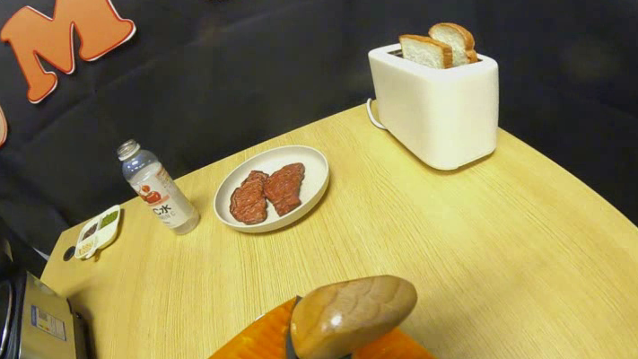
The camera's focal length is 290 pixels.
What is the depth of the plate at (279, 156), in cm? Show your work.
True span ≈ 20.6 cm
Edge pixels: (218, 217), (328, 162)
Span in the image = sqrt((328 - 218)^2 + (217 - 162)^2) = 123 px
Depth = focal length * true span / span in the image = 290 * 20.6 / 123 = 48.6 cm
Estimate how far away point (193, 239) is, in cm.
44.4
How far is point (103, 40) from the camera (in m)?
0.422
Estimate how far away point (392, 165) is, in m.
0.439
